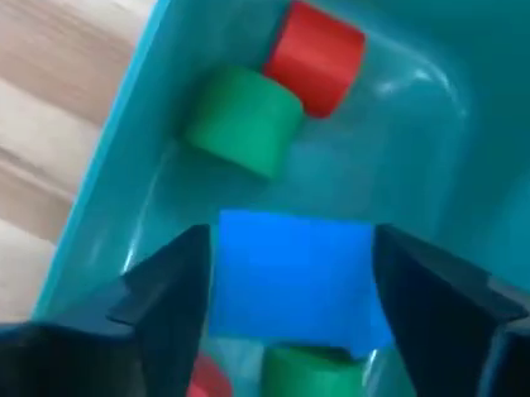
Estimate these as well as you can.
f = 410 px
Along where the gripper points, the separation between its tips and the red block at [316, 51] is 5.8 centimetres.
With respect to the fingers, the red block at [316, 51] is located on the right.
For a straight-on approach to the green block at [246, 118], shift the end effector 1.4 centimetres to the left and 2.3 centimetres up.
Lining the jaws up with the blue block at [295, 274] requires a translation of 0.1 centimetres to the left and 0.6 centimetres down.
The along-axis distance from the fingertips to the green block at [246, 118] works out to 4.1 centimetres.
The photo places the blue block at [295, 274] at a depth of 10.5 centimetres.
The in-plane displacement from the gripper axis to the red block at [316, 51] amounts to 1.1 centimetres to the right and 4.4 centimetres up.
